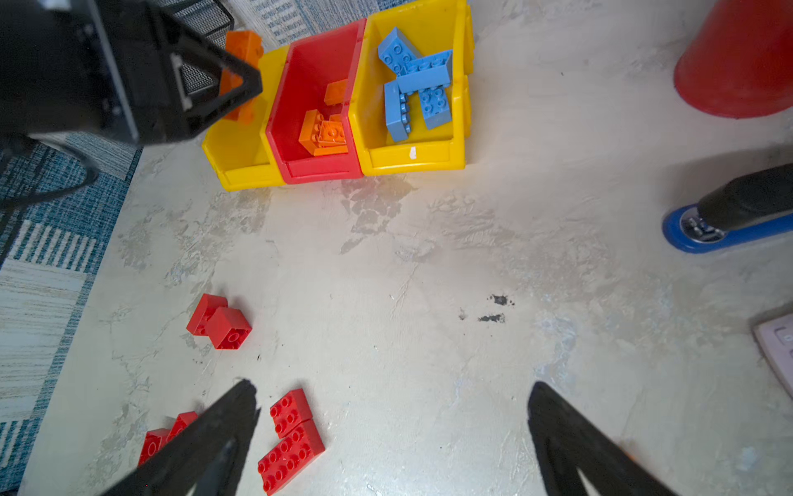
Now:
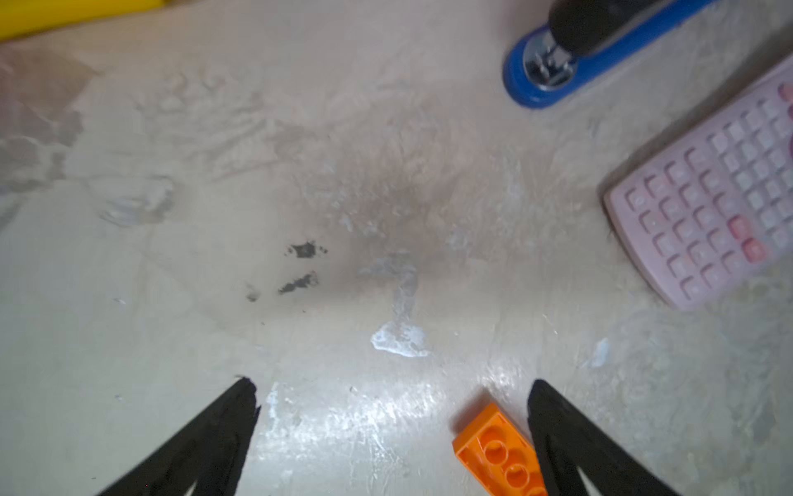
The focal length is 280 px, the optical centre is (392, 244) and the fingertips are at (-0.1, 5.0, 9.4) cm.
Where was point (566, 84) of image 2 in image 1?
[717, 241]
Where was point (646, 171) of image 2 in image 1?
out of view
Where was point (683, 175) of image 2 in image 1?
out of view
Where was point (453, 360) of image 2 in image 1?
[596, 408]
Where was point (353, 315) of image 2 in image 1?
[524, 349]
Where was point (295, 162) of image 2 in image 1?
[505, 249]
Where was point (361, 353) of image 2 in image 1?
[524, 376]
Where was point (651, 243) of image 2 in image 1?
out of view
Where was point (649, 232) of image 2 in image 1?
out of view
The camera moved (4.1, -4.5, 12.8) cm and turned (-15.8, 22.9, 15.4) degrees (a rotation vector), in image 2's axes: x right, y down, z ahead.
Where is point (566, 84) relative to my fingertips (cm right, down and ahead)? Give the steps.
In image 1: (717, 241)
Lens distortion: small
With the camera's turn undone = (717, 241) rotated by (15.8, -22.9, -15.4) degrees = (526, 118)
Disparity in x = 526 - 566 = -40 px
Pixels from centre = 526 - 392 = 134 px
Depth = (focal length * move right - pixels from centre * move ahead) / disparity = (280 * 4.1 - 134 * 12.8) / (-40) = (1148 - 1715.2) / (-40) = -567.2 / (-40) = 14.2 cm
Right of the camera ≈ 8.9 cm
Down from the camera ≈ -7.6 cm
From the fingertips = (right, down, depth) - fingertips = (8.9, -7.6, 14.2) - (-0.1, 5.0, 9.4) = (9.0, -12.6, 4.8) cm
Between the fingers? no
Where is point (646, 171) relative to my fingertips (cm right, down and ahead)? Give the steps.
In image 1: out of view, so can't triangulate
Depth by eye ≈ 14.6 cm
Right of the camera ≈ 13.3 cm
Down from the camera ≈ -3.6 cm
From the fingertips = (right, down, depth) - fingertips = (13.3, -3.6, 14.6) - (-0.1, 5.0, 9.4) = (13.4, -8.6, 5.2) cm
Between the fingers? no
